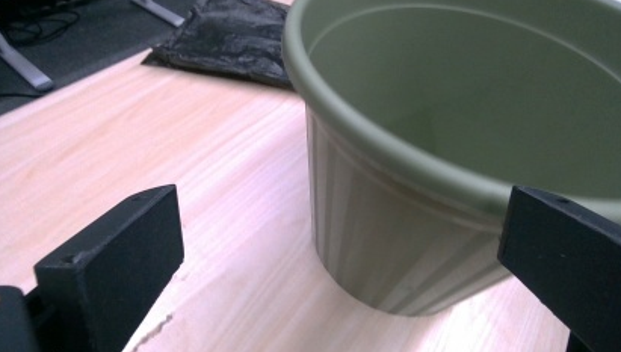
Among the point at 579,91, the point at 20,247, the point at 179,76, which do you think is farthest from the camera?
the point at 179,76

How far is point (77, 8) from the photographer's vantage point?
6.138 ft

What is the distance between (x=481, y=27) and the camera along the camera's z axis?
0.814ft

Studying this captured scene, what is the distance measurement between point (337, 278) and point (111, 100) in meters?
0.360

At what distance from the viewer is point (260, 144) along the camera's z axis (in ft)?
1.247

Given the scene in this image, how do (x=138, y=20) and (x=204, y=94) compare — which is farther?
(x=138, y=20)

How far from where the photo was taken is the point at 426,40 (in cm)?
26.1

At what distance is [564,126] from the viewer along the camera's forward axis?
0.225 m

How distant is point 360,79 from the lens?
10.34 inches

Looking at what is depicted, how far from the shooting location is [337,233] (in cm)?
21.4

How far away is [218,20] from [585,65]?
474 millimetres

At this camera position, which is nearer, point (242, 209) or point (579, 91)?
point (579, 91)

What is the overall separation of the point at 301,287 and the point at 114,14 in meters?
2.176

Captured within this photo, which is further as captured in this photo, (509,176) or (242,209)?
(242,209)

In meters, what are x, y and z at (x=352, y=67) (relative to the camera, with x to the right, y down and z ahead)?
(0.033, -0.084, 0.253)

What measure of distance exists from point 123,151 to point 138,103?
0.083m

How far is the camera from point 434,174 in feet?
0.387

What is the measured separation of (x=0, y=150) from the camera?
35.6 cm

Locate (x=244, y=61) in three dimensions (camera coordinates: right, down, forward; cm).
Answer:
(-9.2, -15.9, 45.3)

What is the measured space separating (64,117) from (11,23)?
1.972m

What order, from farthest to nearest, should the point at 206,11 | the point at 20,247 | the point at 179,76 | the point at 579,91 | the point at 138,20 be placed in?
the point at 138,20 → the point at 206,11 → the point at 179,76 → the point at 20,247 → the point at 579,91

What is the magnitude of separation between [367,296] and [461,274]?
0.096 metres

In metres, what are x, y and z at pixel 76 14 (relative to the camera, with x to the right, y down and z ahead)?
(-1.320, -0.911, 1.830)
